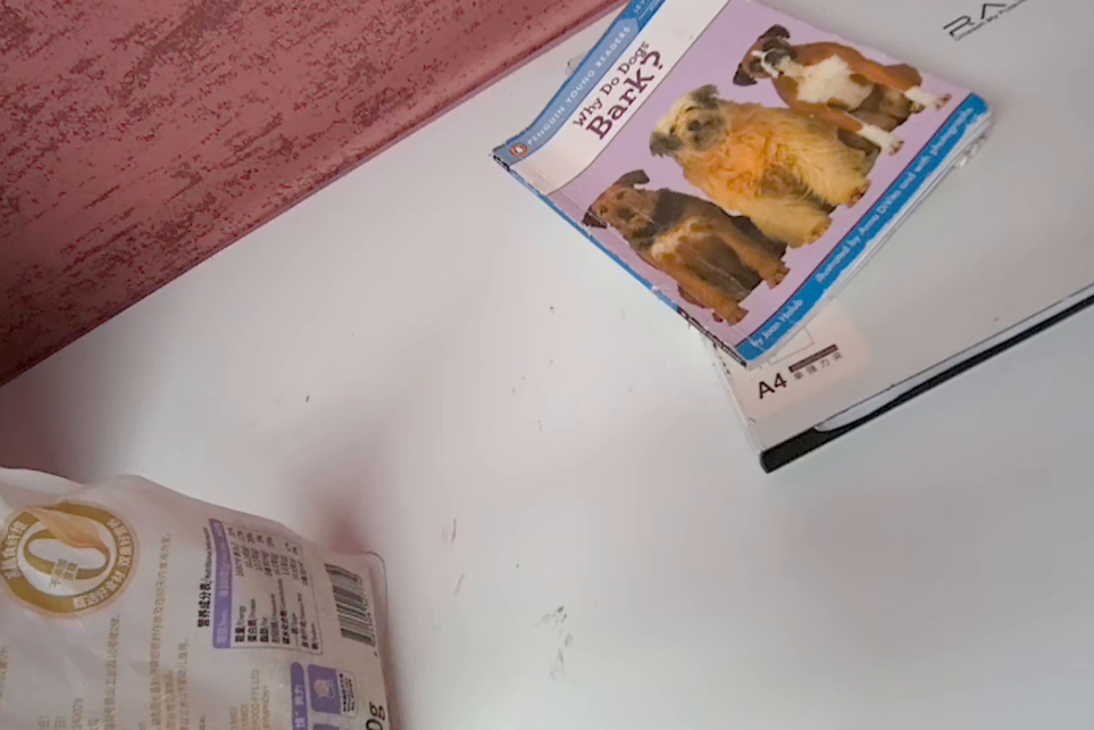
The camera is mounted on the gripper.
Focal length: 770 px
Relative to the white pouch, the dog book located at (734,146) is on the right in the image.
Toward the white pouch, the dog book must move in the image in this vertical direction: down.
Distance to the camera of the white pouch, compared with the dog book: closer.
